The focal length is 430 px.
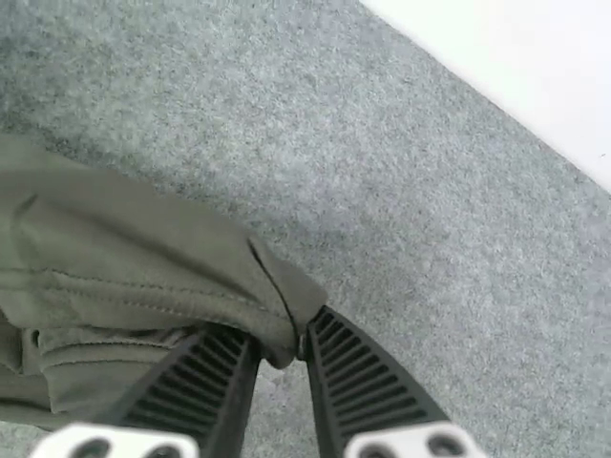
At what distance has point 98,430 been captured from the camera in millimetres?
72

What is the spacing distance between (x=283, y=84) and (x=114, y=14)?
0.397 feet

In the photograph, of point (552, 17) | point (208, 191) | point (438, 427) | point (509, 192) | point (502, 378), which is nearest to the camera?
point (438, 427)

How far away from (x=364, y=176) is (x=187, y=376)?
0.876 ft

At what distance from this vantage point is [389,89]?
1.198 feet

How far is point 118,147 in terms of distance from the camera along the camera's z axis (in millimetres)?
274

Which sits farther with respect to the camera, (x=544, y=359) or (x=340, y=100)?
(x=544, y=359)

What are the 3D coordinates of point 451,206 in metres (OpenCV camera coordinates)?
(0.117, -0.020, 0.370)

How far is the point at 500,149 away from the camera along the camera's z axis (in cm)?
40.3

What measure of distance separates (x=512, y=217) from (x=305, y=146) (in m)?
0.207

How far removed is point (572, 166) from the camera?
0.438 metres

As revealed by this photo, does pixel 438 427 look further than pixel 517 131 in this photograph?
No

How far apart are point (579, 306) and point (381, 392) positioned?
0.399 m

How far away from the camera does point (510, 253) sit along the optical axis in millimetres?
387

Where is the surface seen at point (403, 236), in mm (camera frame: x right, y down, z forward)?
(71, 5, 347)

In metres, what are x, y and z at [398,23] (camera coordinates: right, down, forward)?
(0.073, -0.180, 0.377)

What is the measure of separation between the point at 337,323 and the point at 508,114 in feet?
1.223

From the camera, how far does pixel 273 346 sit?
0.119m

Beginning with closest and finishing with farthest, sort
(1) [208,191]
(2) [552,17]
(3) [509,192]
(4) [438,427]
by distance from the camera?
(4) [438,427] → (1) [208,191] → (2) [552,17] → (3) [509,192]

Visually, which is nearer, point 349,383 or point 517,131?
point 349,383

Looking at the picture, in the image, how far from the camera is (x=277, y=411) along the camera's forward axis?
11.18 inches

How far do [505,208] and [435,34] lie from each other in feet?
0.544

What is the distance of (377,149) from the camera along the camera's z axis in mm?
351
